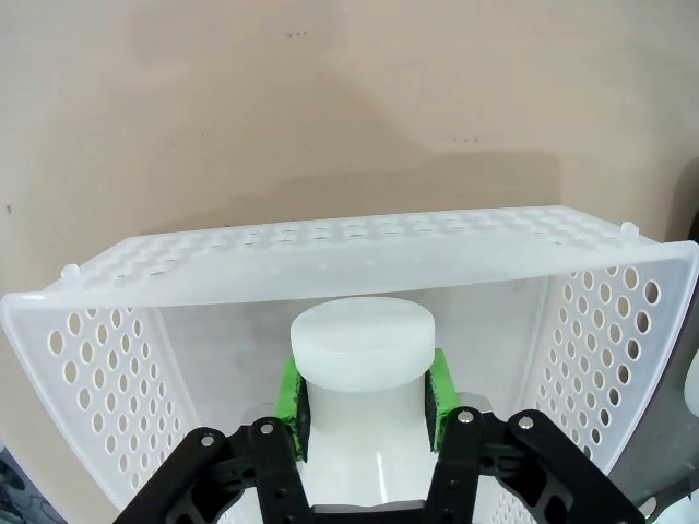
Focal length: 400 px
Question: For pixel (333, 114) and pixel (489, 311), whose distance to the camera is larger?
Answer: pixel (489, 311)

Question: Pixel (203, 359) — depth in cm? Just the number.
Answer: 17.8

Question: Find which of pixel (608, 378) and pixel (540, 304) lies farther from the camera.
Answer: pixel (540, 304)

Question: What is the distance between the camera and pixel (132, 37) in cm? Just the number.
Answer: 11.9

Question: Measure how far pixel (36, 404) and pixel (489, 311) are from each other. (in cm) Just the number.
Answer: 28.3

